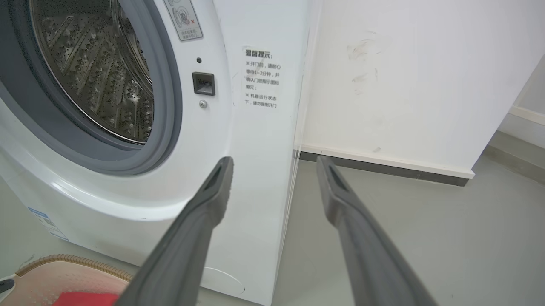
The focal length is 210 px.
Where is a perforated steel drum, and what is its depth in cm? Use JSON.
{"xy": [97, 76], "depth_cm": 54.0}
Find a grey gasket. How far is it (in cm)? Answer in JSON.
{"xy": [168, 106], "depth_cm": 23.4}
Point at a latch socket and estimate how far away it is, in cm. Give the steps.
Location: (203, 83)
Endpoints: (203, 72), (203, 94)
Size in the image = 94 − 72 = 22 px
Real size ≈ 2.1 cm
Depth = focal length × real size / size in the image = 210 × 2.1 / 22 = 20.0 cm
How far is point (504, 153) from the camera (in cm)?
93.6
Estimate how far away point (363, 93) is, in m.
0.726
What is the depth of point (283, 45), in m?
0.159
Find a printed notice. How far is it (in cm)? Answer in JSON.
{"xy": [262, 79], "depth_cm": 17.7}
